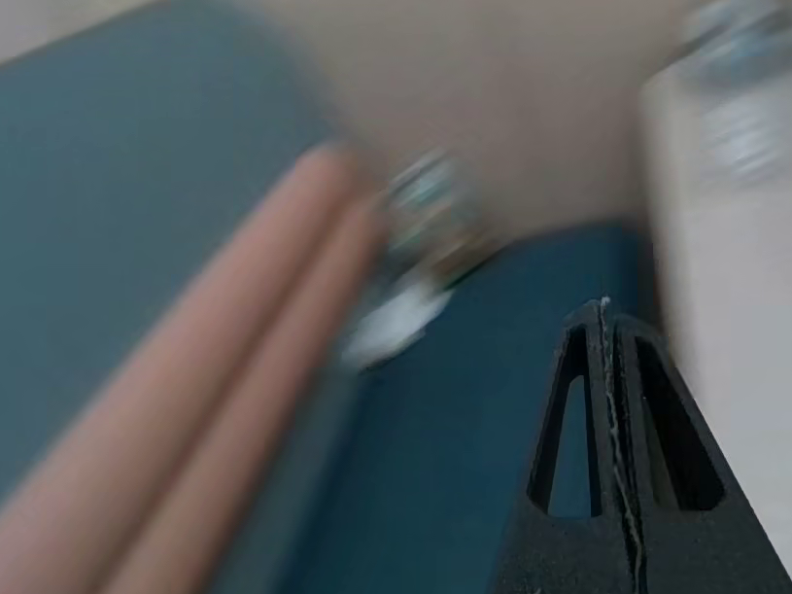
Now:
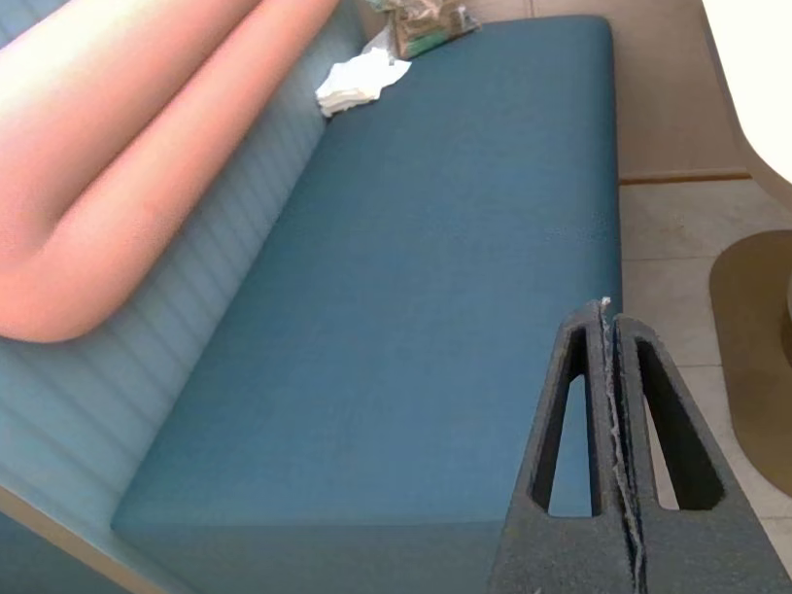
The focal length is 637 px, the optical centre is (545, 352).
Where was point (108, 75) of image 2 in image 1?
[129, 476]
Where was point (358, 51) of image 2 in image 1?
[401, 281]
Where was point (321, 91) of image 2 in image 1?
[363, 343]
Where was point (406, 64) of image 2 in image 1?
[447, 295]
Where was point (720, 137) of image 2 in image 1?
hidden
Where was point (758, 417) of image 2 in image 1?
out of view
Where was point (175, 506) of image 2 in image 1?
out of view
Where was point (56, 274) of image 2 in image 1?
out of view
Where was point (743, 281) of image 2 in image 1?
out of view
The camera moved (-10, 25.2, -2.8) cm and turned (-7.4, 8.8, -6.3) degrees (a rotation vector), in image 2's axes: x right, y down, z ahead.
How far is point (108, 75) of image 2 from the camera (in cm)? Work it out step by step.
In image 1: (129, 476)
Lens distortion: small
Corrected for the turn = (129, 476) rotated by (7.4, -8.8, 6.3) degrees = (-29, 345)
Disparity in y = 345 - 75 = 270 px
Pixels from centre = 345 - 352 = -7 px
Depth = (focal length × move down - pixels from centre × move ahead) / disparity = (637 × 25.2 - (-7) × (-2.8)) / 270 = (16052.4 - 19.6) / 270 = 16032.8 / 270 = 59.4 cm
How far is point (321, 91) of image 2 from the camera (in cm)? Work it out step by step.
In image 1: (363, 343)
Lens distortion: small
Corrected for the turn = (363, 343) rotated by (7.4, -8.8, 6.3) degrees = (255, 230)
Disparity in y = 230 - 91 = 139 px
Pixels from centre = 230 - 352 = -122 px
Depth = (focal length × move down - pixels from centre × move ahead) / disparity = (637 × 25.2 - (-122) × (-2.8)) / 139 = (16052.4 - 341.6) / 139 = 15710.8 / 139 = 113.0 cm
